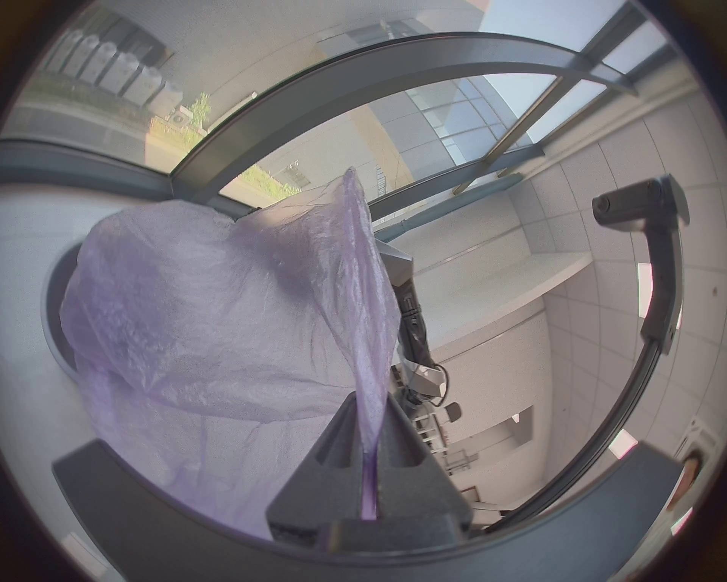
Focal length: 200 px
In this image, the depth of pixel [516, 259] is roughly two hundred eighty-two centimetres.
Along the camera's viewing axis, pixel [485, 166] is one hundred sixty-four centimetres out.
Straight-line distance, pixel [464, 367] to pixel [485, 166]: three hundred eleven centimetres.
A straight line from pixel [499, 255] to pixel [516, 259] would be thirty-five centimetres long.
